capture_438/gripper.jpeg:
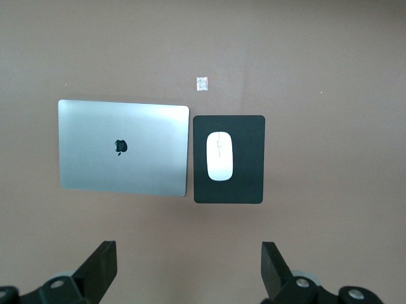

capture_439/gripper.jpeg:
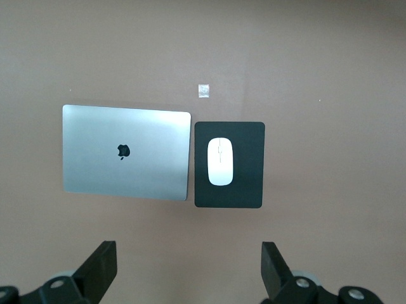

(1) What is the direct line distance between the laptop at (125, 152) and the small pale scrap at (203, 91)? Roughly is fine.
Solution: Straight-line distance, the laptop at (125, 152) to the small pale scrap at (203, 91): 23cm.
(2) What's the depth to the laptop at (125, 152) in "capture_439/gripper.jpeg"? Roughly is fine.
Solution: The camera is separated from the laptop at (125, 152) in "capture_439/gripper.jpeg" by 58cm.
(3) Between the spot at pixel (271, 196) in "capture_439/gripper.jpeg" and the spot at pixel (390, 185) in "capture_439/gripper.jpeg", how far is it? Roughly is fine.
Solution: The distance of the spot at pixel (390, 185) in "capture_439/gripper.jpeg" from the spot at pixel (271, 196) in "capture_439/gripper.jpeg" is about 28cm.
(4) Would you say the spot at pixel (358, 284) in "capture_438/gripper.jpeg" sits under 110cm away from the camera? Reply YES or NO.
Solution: YES
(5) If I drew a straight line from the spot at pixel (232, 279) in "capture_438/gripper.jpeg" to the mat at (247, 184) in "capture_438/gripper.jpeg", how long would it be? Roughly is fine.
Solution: A string stretched from the spot at pixel (232, 279) in "capture_438/gripper.jpeg" to the mat at (247, 184) in "capture_438/gripper.jpeg" would measure 25cm.
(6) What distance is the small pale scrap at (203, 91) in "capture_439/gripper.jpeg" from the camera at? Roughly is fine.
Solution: The distance between the camera and the small pale scrap at (203, 91) in "capture_439/gripper.jpeg" comes out to 56cm.
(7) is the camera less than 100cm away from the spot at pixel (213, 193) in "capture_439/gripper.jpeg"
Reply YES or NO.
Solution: YES
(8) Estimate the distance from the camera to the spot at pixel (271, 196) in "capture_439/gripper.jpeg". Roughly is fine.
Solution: The depth of the spot at pixel (271, 196) in "capture_439/gripper.jpeg" is 59cm.
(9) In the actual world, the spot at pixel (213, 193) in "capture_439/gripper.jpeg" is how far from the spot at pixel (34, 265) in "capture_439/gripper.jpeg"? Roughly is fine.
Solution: The 3D distance between the spot at pixel (213, 193) in "capture_439/gripper.jpeg" and the spot at pixel (34, 265) in "capture_439/gripper.jpeg" comes to 51cm.
